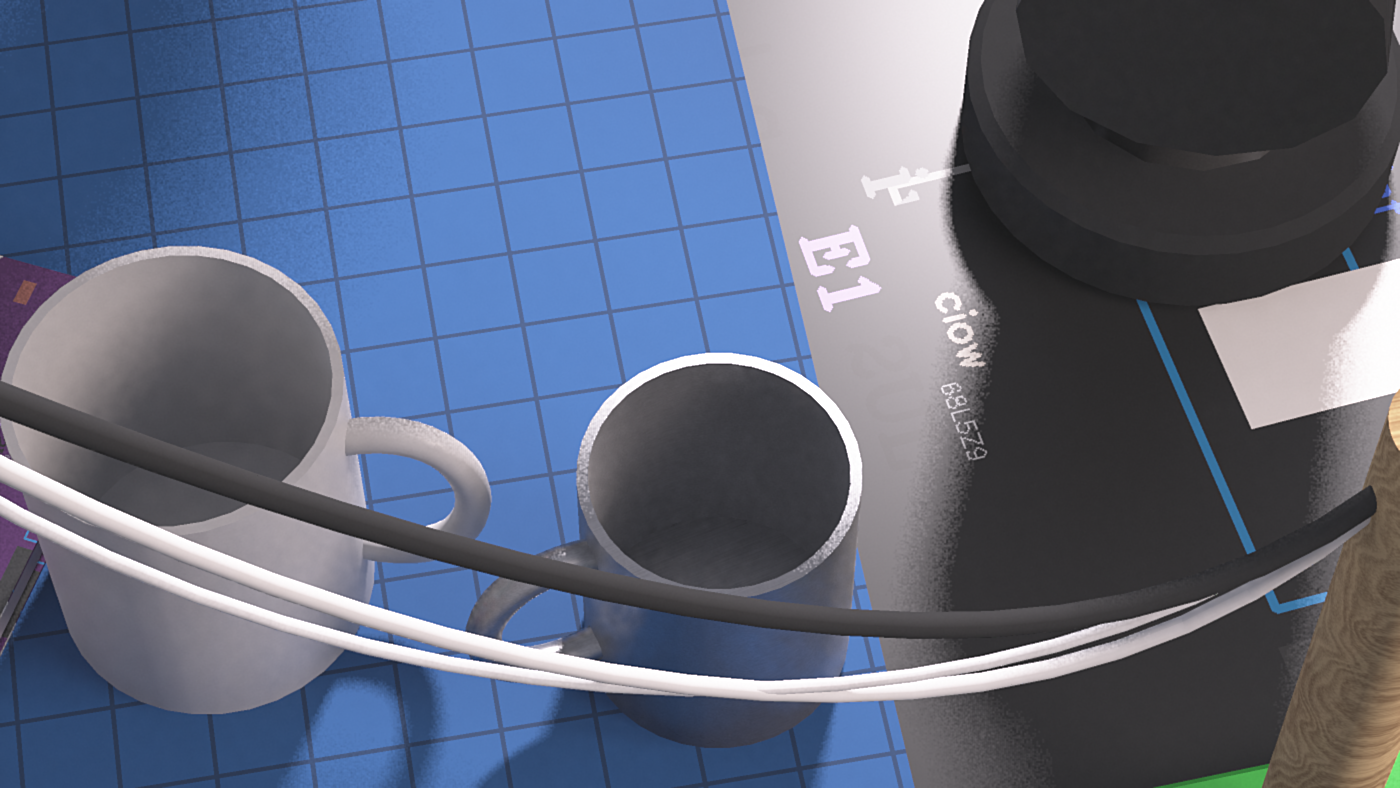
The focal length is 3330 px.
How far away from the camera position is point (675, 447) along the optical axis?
0.927 metres

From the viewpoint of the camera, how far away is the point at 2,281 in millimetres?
995

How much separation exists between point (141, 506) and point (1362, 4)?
37.3 cm

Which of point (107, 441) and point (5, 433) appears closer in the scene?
point (107, 441)

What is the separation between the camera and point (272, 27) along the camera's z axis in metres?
1.064

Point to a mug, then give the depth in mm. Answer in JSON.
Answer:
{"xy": [709, 517], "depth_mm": 963}

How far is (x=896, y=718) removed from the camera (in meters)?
0.934

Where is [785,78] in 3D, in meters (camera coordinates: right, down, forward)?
(0.027, -0.100, 1.054)

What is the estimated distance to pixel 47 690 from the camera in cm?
93.8

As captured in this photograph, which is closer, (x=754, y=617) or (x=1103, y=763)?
(x=754, y=617)

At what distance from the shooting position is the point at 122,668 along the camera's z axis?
922 mm

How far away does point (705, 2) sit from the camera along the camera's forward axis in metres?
1.069

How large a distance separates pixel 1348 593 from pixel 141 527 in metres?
0.283

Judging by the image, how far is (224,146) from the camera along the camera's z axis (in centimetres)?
103.9

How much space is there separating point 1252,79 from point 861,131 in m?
0.157

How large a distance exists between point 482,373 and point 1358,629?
0.328 metres

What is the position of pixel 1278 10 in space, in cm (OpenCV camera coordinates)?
(15.6, -10.4, 89.8)

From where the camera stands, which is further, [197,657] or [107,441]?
[197,657]
